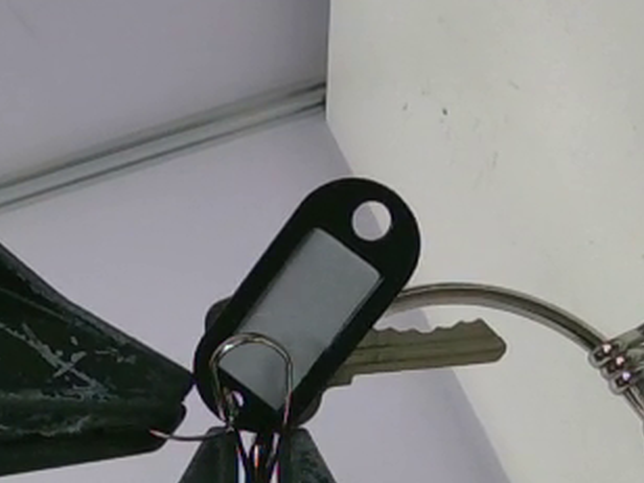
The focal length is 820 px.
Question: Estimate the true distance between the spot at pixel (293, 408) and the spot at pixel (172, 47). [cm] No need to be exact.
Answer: approx. 77 centimetres

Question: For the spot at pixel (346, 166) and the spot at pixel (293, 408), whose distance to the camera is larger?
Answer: the spot at pixel (346, 166)

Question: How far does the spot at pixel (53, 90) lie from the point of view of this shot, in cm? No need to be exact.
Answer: approx. 84 centimetres

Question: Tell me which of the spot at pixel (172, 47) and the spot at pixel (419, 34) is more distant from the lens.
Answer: the spot at pixel (172, 47)

